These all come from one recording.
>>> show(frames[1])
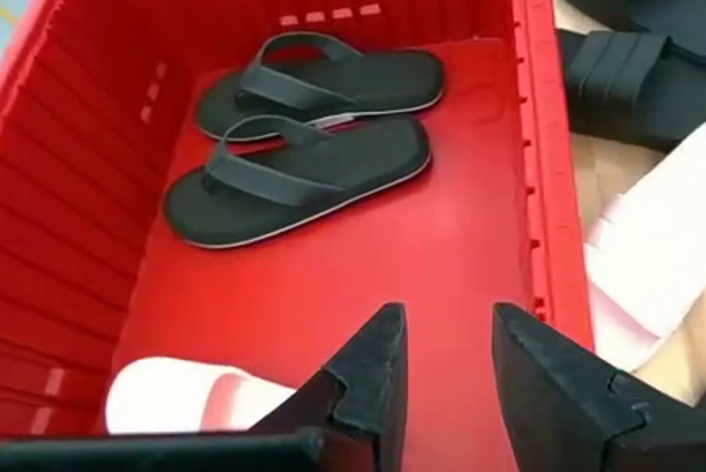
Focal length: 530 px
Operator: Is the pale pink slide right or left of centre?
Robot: right
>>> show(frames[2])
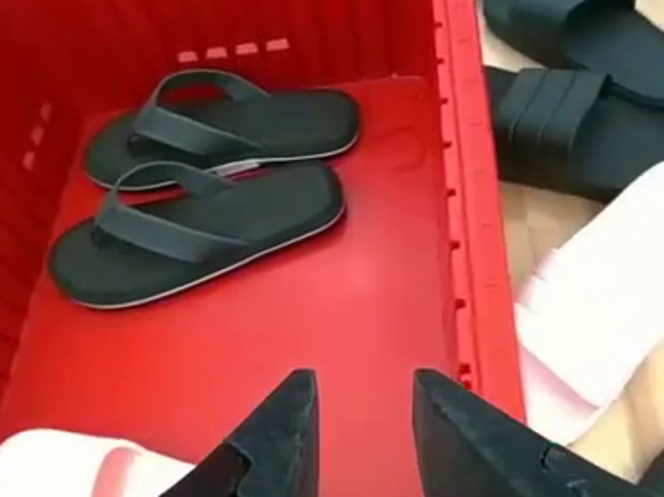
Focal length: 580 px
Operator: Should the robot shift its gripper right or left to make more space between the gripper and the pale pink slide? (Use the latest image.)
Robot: left
